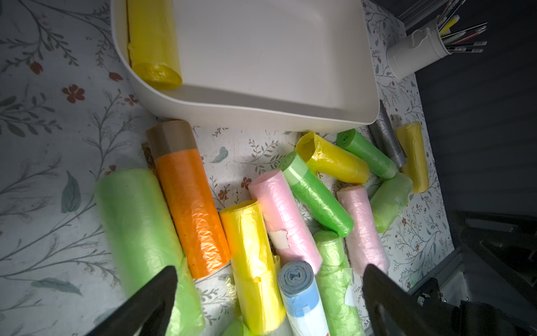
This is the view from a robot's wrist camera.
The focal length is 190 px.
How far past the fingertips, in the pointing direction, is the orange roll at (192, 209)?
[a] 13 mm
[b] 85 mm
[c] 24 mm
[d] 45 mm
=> b
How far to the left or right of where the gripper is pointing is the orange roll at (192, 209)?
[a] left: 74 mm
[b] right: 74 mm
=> a
